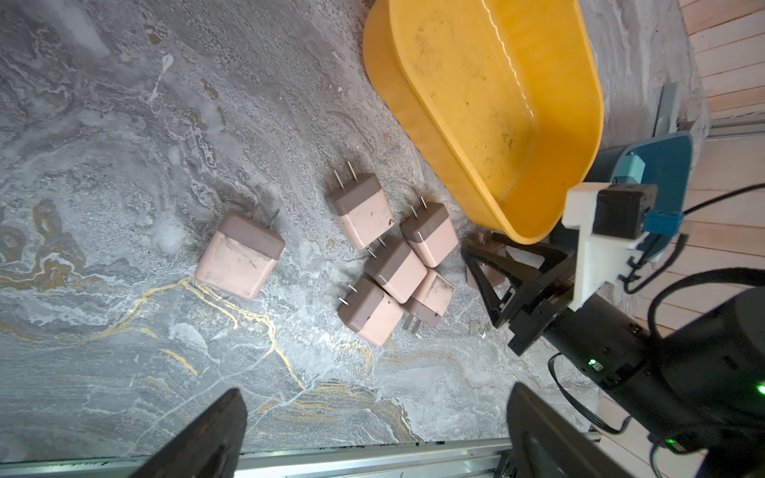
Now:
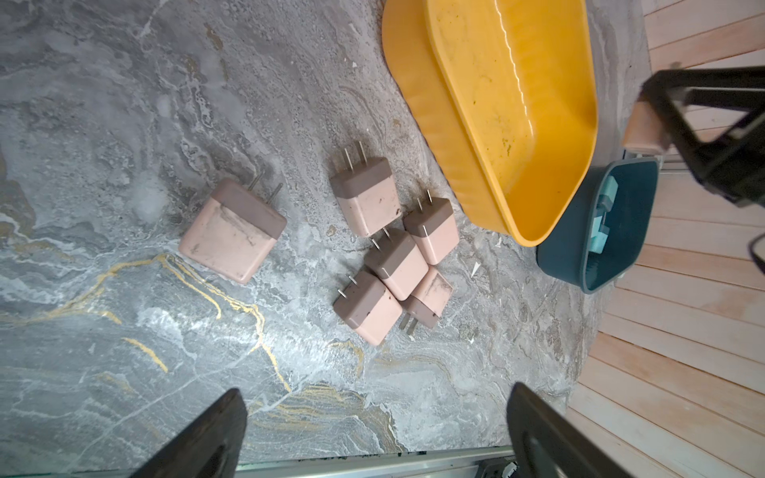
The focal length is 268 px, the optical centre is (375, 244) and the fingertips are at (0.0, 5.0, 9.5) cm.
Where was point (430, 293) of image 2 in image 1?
[430, 294]
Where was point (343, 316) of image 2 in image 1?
[345, 321]
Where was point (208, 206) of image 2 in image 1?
[215, 237]
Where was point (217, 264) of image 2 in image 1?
[227, 285]
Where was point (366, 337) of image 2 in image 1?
[369, 339]
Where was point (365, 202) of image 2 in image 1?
[357, 217]
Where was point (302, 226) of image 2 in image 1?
[303, 242]
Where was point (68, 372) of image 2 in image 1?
[121, 378]
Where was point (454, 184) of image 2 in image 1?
[450, 187]
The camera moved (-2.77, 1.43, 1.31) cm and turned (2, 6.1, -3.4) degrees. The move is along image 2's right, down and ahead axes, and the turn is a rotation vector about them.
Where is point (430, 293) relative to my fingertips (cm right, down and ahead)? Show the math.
Match in image 1: (430, 294)
Lens distortion: small
Without the rotation = (430, 294) rotated by (-2, -6.1, 3.4) degrees = (398, 305)
Shift in x = 398 − 430 = -32 px
Pixels from centre = 398 − 375 = 23 px
Depth = (focal length × move right − pixels from centre × move ahead) / shift = (268 × (-2.77) − 23 × 1.31) / (-32) = (-742.36 − 30.13) / (-32) = -772.49 / (-32) = 24.1 cm
Right of the camera ≈ 4.9 cm
Down from the camera ≈ 4.1 cm
Offset = (right, down, depth) − fingertips = (4.9, 4.1, 24.1) − (0.0, 5.0, 9.5) = (4.9, -0.9, 14.6) cm
Would closing now pinch that exact spot? no
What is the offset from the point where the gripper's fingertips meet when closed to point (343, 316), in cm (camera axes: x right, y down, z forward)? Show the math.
Match in image 1: (345, 321)
Lens distortion: small
Without the rotation = (345, 321) rotated by (-2, -6.1, 3.4) degrees = (310, 330)
Shift in x = 310 − 343 = -33 px
Pixels from centre = 310 − 375 = -65 px
Depth = (focal length × move right − pixels from centre × move ahead) / shift = (268 × (-2.77) − (-65) × 1.31) / (-33) = (-742.36 − (-85.15)) / (-33) = -657.21 / (-33) = 19.9 cm
Right of the camera ≈ -2.4 cm
Down from the camera ≈ 5.0 cm
Offset = (right, down, depth) − fingertips = (-2.4, 5.0, 19.9) − (0.0, 5.0, 9.5) = (-2.4, 0.0, 10.4) cm
Would closing now pinch that exact spot? no
